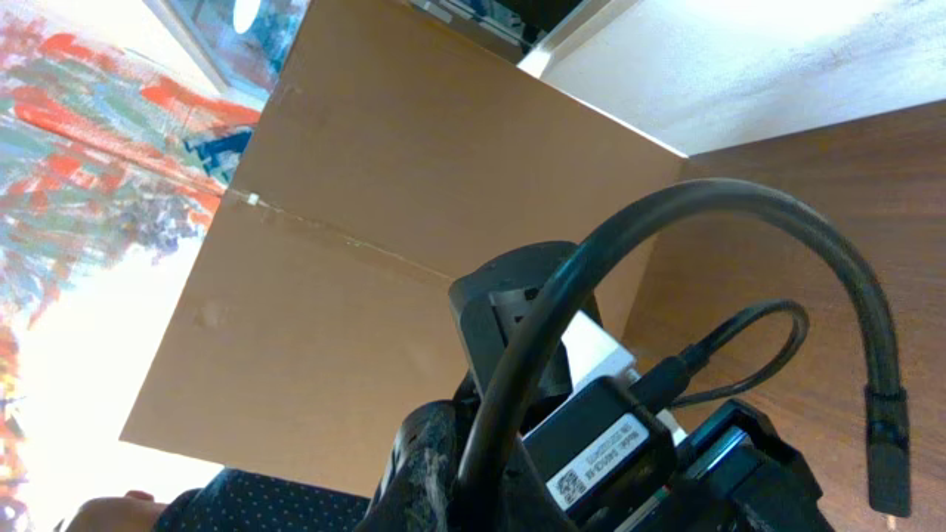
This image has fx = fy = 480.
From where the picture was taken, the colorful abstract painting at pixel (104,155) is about 227.1 centimeters away.
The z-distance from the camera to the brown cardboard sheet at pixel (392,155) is 81.7 centimeters.
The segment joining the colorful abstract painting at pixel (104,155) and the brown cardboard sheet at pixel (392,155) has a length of 219.8 centimeters.
